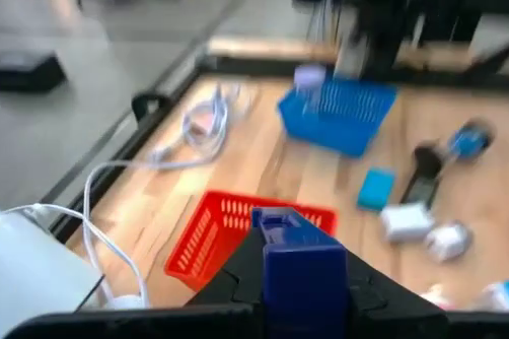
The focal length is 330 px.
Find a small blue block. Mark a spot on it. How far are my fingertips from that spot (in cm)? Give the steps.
Where the fingertips would meet: at (294, 243), depth ≈ 11.0 cm
Small blue block: at (378, 181), depth ≈ 42.6 cm
Ahead = object depth - fingertip depth = 42.6 - 11.0 = 31.6 cm
Right of the fingertips ≈ 13.9 cm
Down from the fingertips ≈ -2.5 cm
Total distance = √(ahead² + right² + down²) = √(31.6² + 13.9² + (-2.5)²) = 34.6 cm
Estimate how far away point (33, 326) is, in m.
0.035
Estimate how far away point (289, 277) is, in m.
0.064
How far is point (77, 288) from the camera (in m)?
0.263
